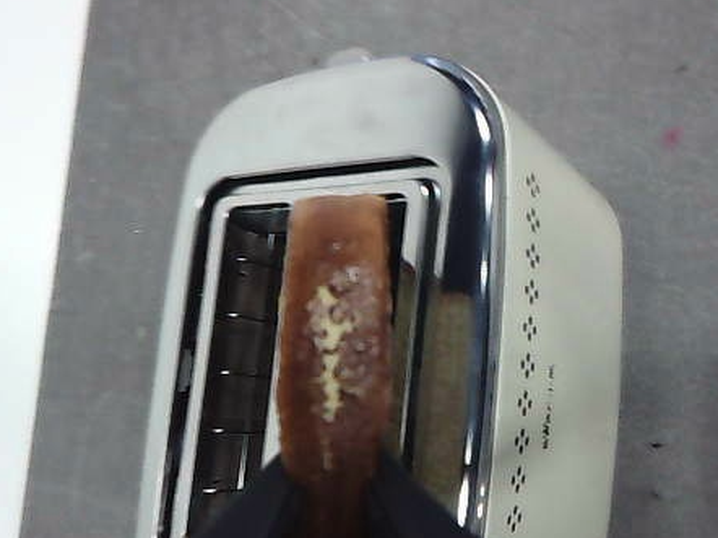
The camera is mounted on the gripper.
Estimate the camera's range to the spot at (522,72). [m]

0.459 m

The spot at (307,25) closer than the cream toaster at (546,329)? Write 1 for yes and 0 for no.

0

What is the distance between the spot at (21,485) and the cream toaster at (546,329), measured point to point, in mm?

551 mm

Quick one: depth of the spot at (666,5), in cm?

41.9 cm

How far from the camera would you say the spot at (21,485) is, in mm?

649 mm

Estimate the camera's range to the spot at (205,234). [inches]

13.0 in

